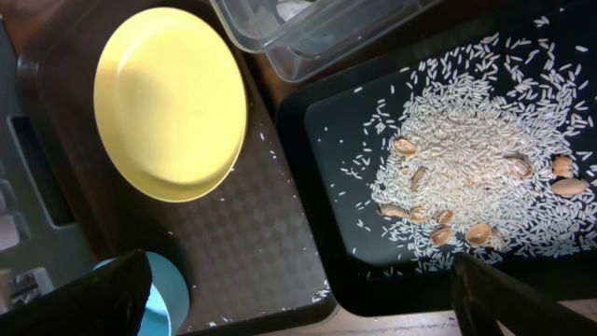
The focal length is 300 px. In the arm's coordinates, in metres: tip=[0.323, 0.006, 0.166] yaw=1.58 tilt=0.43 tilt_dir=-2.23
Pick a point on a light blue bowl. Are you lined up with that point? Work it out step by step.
Light blue bowl: pixel (166, 306)
Going straight down, the gripper lands at: (366, 176)
Error right in the image ≈ -0.184 m
Error up in the image ≈ -0.139 m
Image right, in the arm's axes = (cos(yaw), sin(yaw)) = (cos(1.58), sin(1.58)) = (-0.009, 1.000)
Image up, in the arm's axes = (-sin(yaw), cos(yaw)) = (-1.000, -0.009)
Move = error right * image right + error up * image up = -0.184 * (-0.009, 1.000) + (-0.139) * (-1.000, -0.009) = (0.141, -0.183) m
New position = tip + move = (0.323, 0.006) + (0.141, -0.183) = (0.464, -0.177) m
Length of the move = sqrt(0.141^2 + (-0.183)^2) = 0.231 m
Lined up (within 0.02 m)? 0.231 >= 0.02, so no
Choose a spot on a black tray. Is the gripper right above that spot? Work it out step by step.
Black tray: pixel (374, 295)
Going straight down, the gripper lands at: (366, 176)
Error right in the image ≈ 0.013 m
Error up in the image ≈ -0.103 m
Image right, in the arm's axes = (cos(yaw), sin(yaw)) = (cos(1.58), sin(1.58)) = (-0.009, 1.000)
Image up, in the arm's axes = (-sin(yaw), cos(yaw)) = (-1.000, -0.009)
Move = error right * image right + error up * image up = 0.013 * (-0.009, 1.000) + (-0.103) * (-1.000, -0.009) = (0.103, 0.014) m
New position = tip + move = (0.323, 0.006) + (0.103, 0.014) = (0.426, 0.020) m
Length of the move = sqrt(0.103^2 + 0.014^2) = 0.104 m
Lined up (within 0.02 m)? 0.104 >= 0.02, so no
